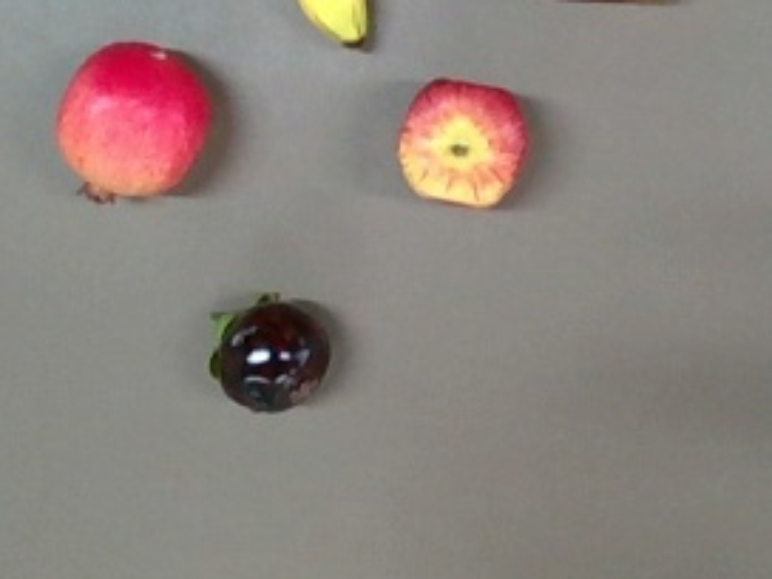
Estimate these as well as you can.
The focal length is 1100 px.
Q: After a vertical flip (top swapped with bottom), which half of the image would the plain red round fruit located at 134,112 be in, left or right?
A: left
Q: Would the right arm have the shorter reach to the plain red round fruit located at 134,112, if arms stood at the photo's left and right edges?
A: no
